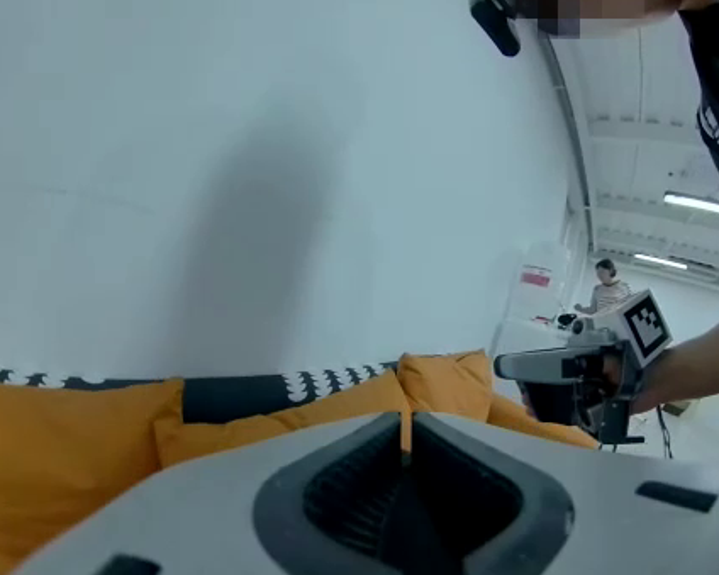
pixel column 404, row 100 z distance from camera: 611 millimetres.
pixel column 536, row 72 z distance from camera: 1105 millimetres.
pixel column 363, row 206 z distance from camera: 617 millimetres.
pixel column 285, row 302 z distance from camera: 551 millimetres.
pixel column 638, row 263 z distance from camera: 3406 millimetres.
